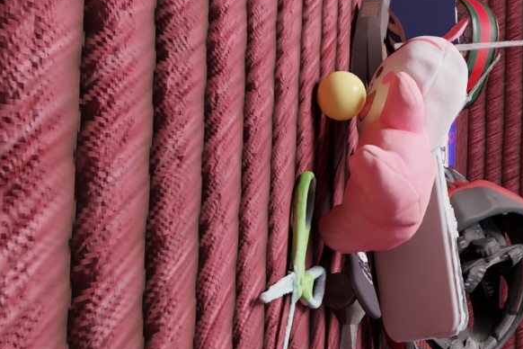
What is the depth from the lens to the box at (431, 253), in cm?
79.7
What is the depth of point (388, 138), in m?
0.667
